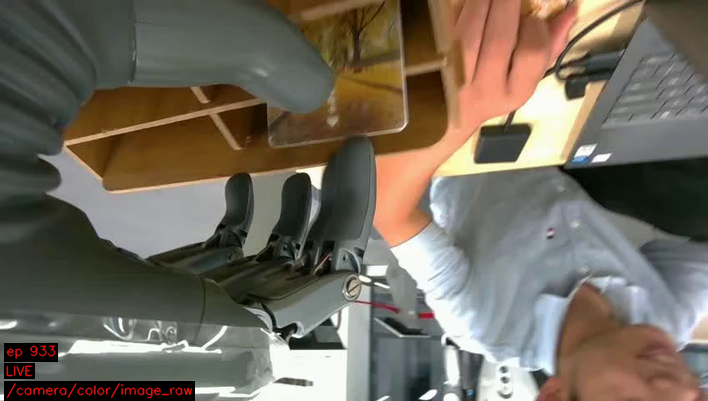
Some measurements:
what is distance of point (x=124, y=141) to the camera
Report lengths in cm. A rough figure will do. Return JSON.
{"value_cm": 21}
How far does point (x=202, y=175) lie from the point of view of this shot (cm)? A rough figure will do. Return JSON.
{"value_cm": 17}
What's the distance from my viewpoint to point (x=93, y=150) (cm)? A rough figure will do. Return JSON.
{"value_cm": 20}
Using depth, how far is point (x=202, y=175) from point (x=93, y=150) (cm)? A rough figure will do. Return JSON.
{"value_cm": 8}
